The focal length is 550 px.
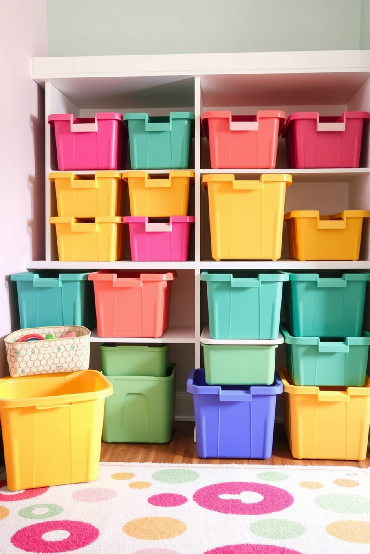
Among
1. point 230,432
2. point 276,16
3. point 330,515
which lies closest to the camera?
point 330,515

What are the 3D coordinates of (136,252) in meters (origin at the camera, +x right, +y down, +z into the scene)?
(-0.24, -0.12, 2.73)

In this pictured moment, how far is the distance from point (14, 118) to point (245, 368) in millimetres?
1575

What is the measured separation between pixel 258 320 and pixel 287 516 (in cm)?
88

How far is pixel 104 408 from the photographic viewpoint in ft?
9.04

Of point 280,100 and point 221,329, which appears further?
point 280,100

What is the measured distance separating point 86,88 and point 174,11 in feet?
2.25

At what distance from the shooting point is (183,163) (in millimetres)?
2714

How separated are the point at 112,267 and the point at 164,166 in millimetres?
563

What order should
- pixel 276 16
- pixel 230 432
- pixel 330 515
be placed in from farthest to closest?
pixel 276 16 → pixel 230 432 → pixel 330 515

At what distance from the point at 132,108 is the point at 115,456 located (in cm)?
190

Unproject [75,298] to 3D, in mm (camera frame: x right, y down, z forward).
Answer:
(-535, 103, 2701)

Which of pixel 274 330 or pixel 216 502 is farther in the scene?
pixel 274 330

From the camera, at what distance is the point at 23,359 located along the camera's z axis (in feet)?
7.86

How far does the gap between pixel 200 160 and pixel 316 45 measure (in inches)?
34.3

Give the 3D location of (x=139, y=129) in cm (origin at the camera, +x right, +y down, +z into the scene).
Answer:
(-22, -73, 271)

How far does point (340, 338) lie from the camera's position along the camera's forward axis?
9.09 ft

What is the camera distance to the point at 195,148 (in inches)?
106

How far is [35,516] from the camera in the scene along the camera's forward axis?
1950mm

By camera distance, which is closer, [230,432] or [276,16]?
[230,432]

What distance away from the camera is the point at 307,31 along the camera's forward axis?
117 inches

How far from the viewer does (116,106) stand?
10.3ft

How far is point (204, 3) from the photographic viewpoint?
300cm
